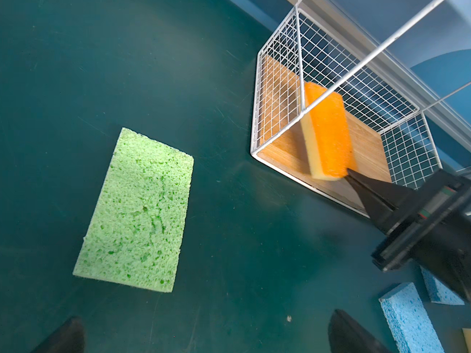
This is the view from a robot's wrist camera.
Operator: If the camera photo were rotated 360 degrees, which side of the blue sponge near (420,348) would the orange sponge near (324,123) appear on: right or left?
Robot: Left
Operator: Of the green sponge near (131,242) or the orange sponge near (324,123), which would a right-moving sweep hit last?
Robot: The orange sponge
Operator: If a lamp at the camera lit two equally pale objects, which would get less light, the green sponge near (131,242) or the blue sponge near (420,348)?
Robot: The blue sponge
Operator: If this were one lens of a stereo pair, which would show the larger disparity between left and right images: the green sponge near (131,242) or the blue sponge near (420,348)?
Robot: The green sponge
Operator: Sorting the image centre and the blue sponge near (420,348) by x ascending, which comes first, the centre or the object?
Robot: The centre
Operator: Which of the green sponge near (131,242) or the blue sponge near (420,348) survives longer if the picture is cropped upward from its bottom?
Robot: The green sponge
